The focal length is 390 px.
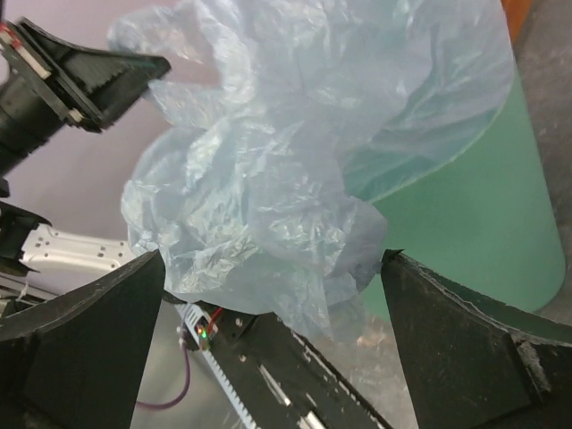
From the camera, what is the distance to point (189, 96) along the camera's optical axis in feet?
1.078

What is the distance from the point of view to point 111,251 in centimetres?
53.7

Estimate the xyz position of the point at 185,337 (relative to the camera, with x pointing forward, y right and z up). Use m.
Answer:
(0.636, -0.167, -0.204)

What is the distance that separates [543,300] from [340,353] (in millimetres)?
215

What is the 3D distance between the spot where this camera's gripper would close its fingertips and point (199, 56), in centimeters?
24.9

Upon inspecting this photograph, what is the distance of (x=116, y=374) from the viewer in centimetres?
10.3

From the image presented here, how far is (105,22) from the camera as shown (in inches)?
26.35

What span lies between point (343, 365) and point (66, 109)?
382 mm

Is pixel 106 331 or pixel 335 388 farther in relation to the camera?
pixel 335 388

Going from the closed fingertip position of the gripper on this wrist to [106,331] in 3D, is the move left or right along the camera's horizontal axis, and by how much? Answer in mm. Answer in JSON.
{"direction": "left", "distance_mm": 40}

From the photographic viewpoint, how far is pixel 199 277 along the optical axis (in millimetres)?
151

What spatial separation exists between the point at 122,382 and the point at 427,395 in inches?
3.36

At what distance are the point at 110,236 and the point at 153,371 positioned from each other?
0.313m

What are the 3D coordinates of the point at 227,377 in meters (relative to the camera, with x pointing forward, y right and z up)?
(0.534, -0.082, -0.228)

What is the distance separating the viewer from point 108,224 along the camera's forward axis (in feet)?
2.642

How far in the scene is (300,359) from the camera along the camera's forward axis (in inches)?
18.76

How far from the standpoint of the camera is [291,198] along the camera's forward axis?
0.132 meters

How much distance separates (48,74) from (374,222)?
0.311 m

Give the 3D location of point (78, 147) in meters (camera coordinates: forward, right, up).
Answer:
(0.715, -0.392, 0.127)

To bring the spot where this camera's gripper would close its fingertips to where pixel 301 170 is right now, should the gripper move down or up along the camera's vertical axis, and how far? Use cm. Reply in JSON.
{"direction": "up", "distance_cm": 3.3}

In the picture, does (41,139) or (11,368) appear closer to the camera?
(11,368)

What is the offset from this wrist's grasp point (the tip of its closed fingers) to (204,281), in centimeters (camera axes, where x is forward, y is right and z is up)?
(0.2, -2.7, -0.9)

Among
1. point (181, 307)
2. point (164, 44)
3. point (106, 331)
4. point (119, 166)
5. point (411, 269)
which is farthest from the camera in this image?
point (119, 166)

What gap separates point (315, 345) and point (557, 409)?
1.440ft

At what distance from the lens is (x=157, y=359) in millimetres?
658

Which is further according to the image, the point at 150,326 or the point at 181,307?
the point at 181,307

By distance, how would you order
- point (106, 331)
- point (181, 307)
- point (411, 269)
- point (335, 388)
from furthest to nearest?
point (181, 307)
point (335, 388)
point (411, 269)
point (106, 331)
